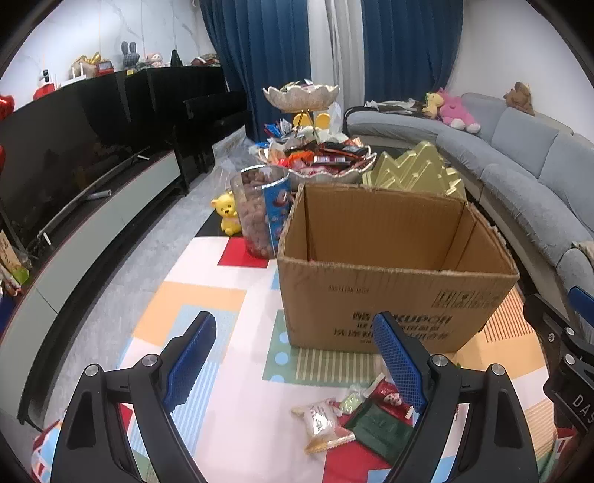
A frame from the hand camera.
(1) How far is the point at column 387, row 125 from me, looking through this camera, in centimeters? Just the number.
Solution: 150.3
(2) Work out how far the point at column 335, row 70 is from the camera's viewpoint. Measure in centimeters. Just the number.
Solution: 182.7
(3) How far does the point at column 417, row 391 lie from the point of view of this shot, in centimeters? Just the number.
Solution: 5.8
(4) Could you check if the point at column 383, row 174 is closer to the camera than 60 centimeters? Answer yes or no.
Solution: Yes.
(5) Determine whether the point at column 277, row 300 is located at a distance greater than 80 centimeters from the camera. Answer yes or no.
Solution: No.
